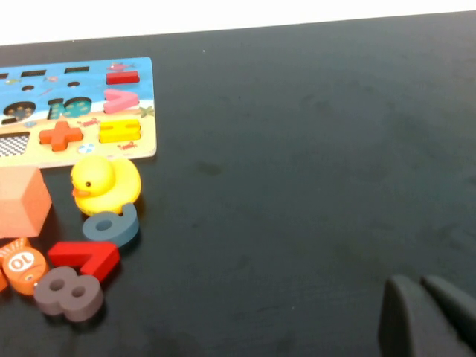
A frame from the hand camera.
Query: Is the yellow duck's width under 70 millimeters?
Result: Yes.
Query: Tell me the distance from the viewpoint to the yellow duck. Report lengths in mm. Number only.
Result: 298
